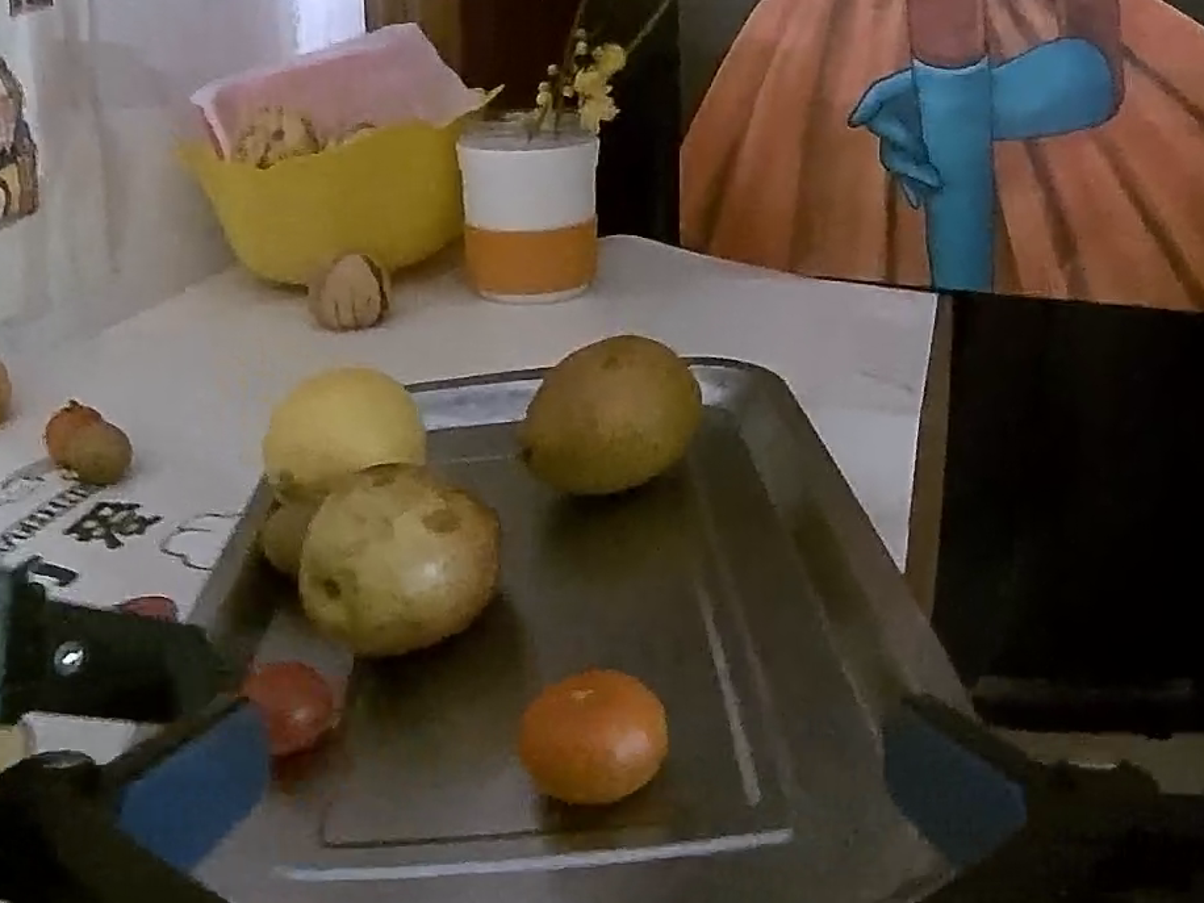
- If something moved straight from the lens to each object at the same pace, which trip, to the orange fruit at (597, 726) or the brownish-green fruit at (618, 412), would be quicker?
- the orange fruit
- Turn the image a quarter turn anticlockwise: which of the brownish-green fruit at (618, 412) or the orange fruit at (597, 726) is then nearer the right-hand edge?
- the orange fruit
